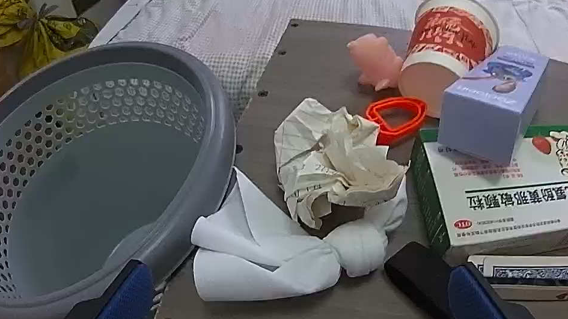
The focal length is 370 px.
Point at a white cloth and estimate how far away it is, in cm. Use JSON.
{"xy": [256, 253], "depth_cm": 17.6}
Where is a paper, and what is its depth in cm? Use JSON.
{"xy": [329, 158], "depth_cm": 19.6}
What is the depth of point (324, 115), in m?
0.213
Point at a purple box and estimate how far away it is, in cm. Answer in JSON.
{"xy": [489, 107], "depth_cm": 16.6}
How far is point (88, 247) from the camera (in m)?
0.404
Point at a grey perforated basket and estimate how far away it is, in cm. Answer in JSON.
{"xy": [95, 166], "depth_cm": 38.1}
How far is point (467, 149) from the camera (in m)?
0.184
